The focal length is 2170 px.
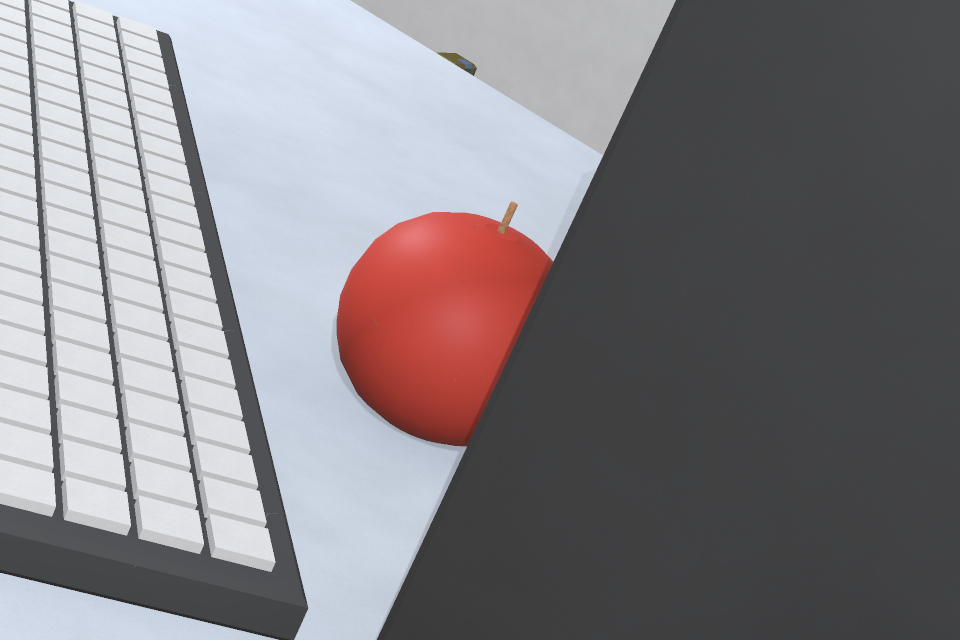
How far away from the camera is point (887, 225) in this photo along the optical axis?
456 millimetres

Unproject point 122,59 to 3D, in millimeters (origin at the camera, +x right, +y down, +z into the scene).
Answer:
(-142, -103, 861)

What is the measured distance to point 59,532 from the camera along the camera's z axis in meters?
0.519

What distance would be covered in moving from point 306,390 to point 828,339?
0.256 m

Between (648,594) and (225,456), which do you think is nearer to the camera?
(648,594)

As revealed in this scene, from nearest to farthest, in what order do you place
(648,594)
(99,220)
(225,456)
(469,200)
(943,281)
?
(943,281), (648,594), (225,456), (99,220), (469,200)

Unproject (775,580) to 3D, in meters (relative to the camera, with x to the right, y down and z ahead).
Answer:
(0.065, 0.058, 0.480)

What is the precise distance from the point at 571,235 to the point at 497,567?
0.265 ft

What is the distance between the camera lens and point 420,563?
20.27 inches

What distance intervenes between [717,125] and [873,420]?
0.072 metres

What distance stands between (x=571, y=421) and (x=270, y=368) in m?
0.215

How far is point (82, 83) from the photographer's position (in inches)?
32.07

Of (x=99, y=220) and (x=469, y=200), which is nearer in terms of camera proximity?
(x=99, y=220)

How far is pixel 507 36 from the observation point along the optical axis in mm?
4215

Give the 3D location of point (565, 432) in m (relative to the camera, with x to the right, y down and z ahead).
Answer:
(0.019, 0.026, 0.494)

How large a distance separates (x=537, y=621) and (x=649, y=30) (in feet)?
11.954

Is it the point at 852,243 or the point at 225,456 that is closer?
the point at 852,243

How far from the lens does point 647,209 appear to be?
0.477 metres

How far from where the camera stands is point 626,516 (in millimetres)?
492

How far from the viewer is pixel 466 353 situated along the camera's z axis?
649 millimetres

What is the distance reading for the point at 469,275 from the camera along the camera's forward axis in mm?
653

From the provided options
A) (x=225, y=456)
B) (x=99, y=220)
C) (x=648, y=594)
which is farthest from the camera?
(x=99, y=220)
